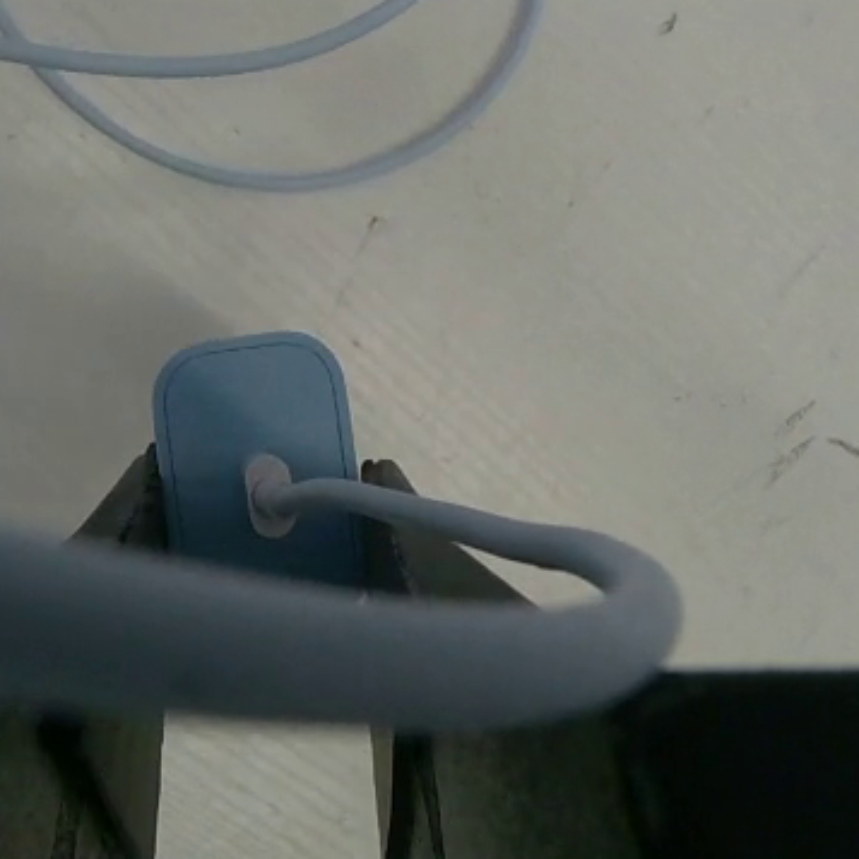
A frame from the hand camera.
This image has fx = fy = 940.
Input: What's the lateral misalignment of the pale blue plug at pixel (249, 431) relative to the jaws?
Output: Estimate: 0.3 cm left.
